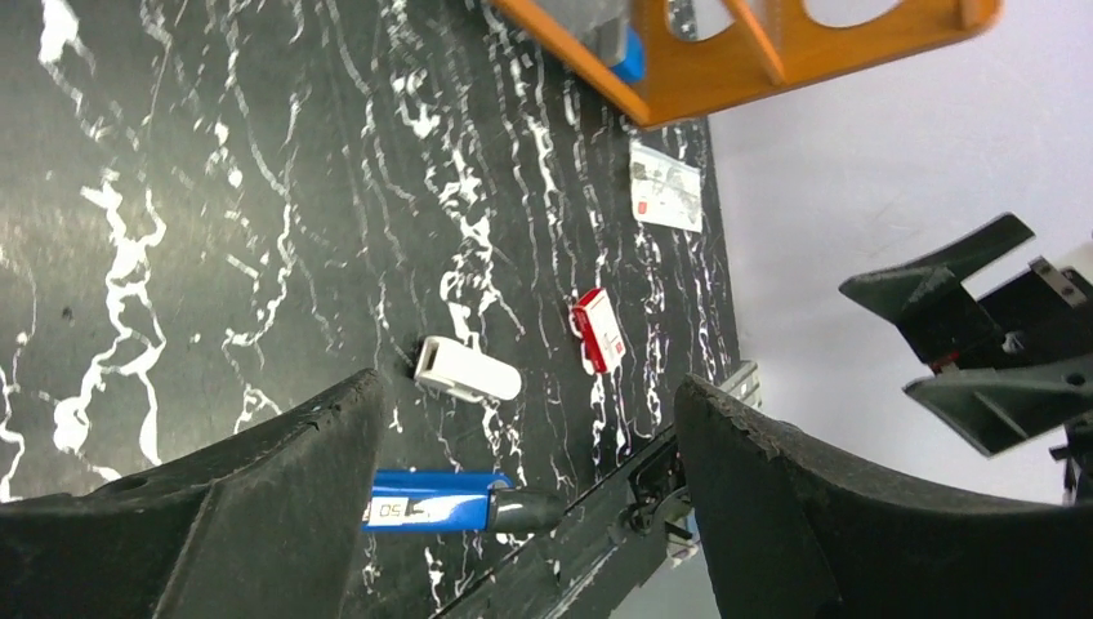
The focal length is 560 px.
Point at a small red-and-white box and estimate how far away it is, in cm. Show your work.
Position in the image: (593, 312)
Opposite edges: (586, 293), (613, 370)
Size in the image = √((613 - 586)² + (370 - 293)²) = 82 px
True size ≈ 7.5 cm
Depth = focal length × true size / size in the image = 560 × 7.5 / 82 = 51.2 cm
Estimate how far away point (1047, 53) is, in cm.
57.8
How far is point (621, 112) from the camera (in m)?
0.586
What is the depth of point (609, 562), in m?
0.521
